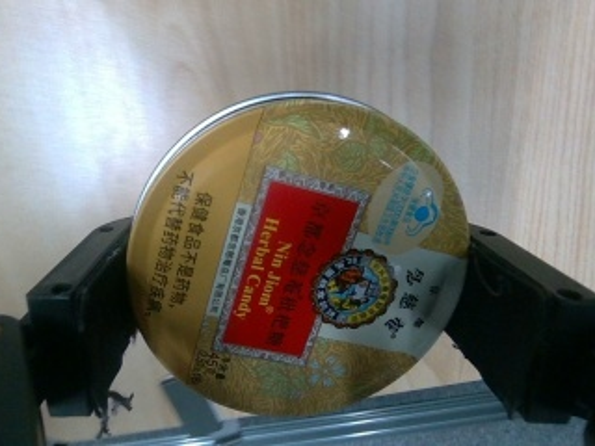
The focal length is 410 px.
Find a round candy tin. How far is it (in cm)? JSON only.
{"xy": [300, 242], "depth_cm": 7.7}
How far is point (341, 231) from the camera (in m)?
0.077
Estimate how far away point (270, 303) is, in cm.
8.1
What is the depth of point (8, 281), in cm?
20.2
